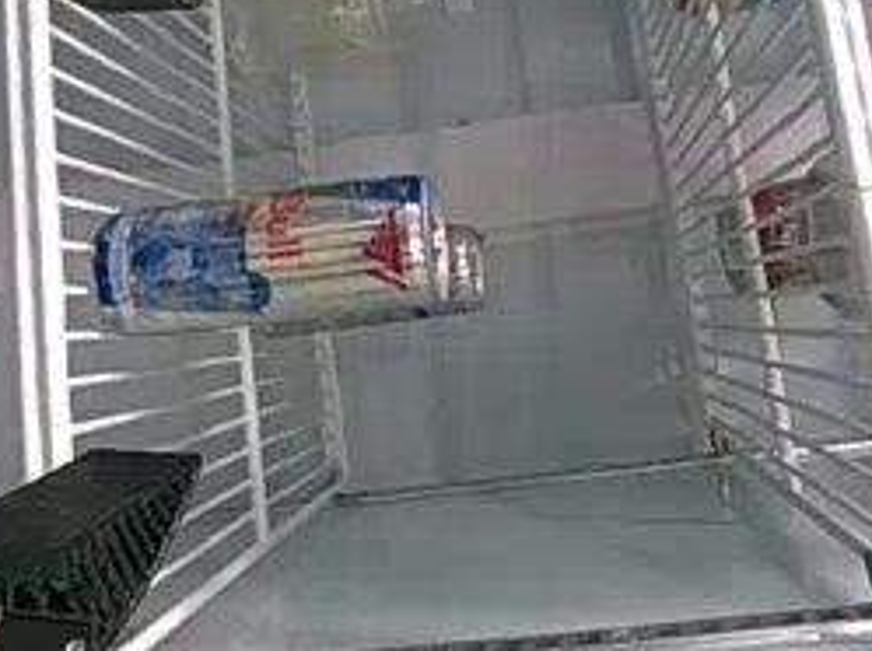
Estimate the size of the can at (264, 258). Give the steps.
Physical span ≈ 13.4 cm
Endpoints: (95, 280), (443, 236)
Apparent span = √((443 − 95)² + (280 − 236)²) = 351 px
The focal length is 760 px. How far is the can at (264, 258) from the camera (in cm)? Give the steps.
Depth = focal length × physical span / apparent span = 760 × 13.4 / 351 = 29.0 cm
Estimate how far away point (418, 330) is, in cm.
60.3
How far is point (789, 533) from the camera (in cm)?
35.7
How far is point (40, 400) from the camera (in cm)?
25.7
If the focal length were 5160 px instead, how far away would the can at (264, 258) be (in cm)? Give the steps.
Depth = focal length × physical span / apparent span = 5160 × 13.4 / 351 = 197.0 cm
